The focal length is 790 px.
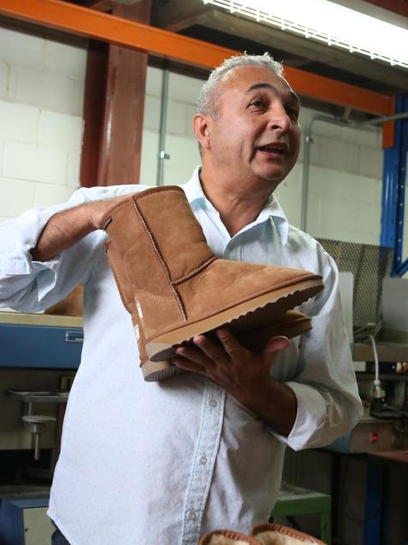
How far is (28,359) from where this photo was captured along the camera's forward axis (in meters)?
2.56

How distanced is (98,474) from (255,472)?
0.80ft

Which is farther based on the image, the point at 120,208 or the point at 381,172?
the point at 381,172

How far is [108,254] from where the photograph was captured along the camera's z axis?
1.15 m

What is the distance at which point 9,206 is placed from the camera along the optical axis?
11.7ft

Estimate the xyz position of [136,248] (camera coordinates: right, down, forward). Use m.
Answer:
(-0.09, -0.03, 1.09)

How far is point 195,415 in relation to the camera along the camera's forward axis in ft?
3.85

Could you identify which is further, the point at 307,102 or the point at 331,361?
the point at 307,102

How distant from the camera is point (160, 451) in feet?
3.80

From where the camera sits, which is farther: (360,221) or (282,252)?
(360,221)

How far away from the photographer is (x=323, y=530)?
3.34 metres

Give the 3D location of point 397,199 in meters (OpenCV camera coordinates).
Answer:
(1.19, -0.45, 4.90)

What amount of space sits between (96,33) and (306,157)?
1.60 meters

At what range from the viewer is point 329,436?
1254 millimetres

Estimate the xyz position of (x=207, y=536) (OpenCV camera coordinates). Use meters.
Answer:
(0.00, 0.23, 0.69)

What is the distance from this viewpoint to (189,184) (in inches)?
54.5

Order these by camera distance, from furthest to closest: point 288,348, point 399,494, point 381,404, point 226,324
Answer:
point 399,494 → point 381,404 → point 288,348 → point 226,324

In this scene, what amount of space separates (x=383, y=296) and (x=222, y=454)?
3193 millimetres

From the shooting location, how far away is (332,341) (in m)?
1.32

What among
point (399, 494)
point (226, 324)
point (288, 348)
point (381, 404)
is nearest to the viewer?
point (226, 324)

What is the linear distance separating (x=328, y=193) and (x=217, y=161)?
3.55 meters

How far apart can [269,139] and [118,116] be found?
252cm

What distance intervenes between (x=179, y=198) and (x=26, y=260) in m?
0.26
